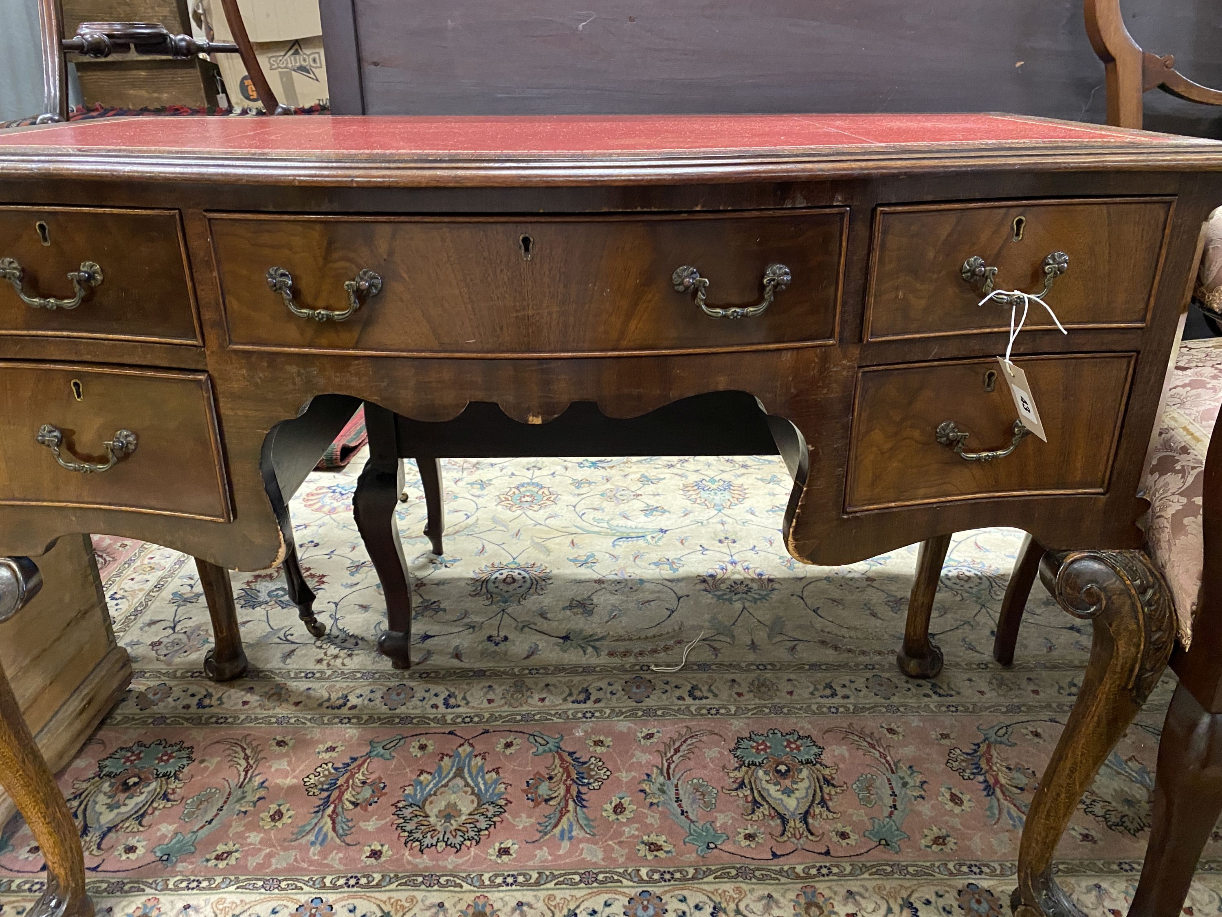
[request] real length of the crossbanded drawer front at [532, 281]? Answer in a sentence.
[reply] That's around 19 inches.
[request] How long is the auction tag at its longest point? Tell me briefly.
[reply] Maybe 3 inches.
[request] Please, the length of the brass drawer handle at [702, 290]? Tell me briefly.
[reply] About 3 inches.
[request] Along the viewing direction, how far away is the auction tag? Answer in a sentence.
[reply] The auction tag sits about 34 inches away.
